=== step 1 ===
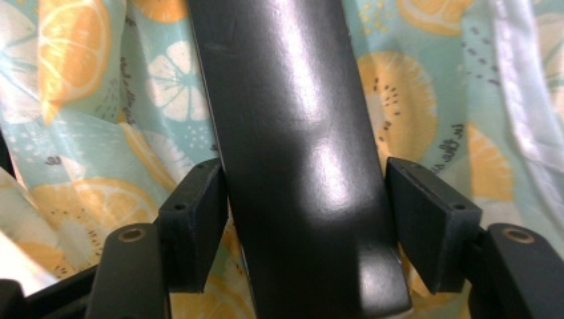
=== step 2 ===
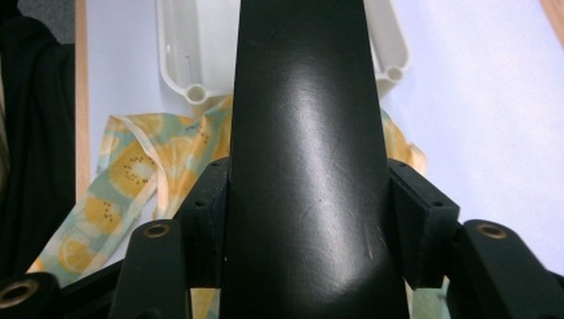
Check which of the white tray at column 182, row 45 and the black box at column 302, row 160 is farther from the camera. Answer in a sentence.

It would be the white tray.

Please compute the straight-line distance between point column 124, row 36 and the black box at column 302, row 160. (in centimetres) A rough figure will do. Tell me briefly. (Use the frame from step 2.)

roughly 25 cm

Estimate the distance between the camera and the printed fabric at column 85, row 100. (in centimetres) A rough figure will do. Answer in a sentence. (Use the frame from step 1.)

The camera is 9 cm from the printed fabric at column 85, row 100.

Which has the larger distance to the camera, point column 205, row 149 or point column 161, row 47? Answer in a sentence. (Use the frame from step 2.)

It's point column 161, row 47.

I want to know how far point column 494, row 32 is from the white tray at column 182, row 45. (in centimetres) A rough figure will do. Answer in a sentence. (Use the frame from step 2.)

It's about 34 cm.

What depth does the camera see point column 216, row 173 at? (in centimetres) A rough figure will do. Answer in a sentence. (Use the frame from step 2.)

The camera is 9 cm from point column 216, row 173.

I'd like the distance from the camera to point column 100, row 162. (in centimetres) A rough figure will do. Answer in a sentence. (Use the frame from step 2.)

The camera is 21 cm from point column 100, row 162.

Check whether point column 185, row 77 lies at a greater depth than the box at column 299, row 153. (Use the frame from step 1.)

Yes

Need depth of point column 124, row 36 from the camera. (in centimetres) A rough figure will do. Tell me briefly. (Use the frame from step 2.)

Close to 25 cm.

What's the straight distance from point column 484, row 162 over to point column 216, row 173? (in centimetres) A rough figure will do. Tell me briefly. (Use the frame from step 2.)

Close to 28 cm.

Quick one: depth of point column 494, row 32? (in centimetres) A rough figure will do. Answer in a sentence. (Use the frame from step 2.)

It's roughly 32 cm from the lens.

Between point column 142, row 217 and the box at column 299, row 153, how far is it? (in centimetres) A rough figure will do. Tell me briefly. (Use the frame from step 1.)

About 6 cm, straight-line.

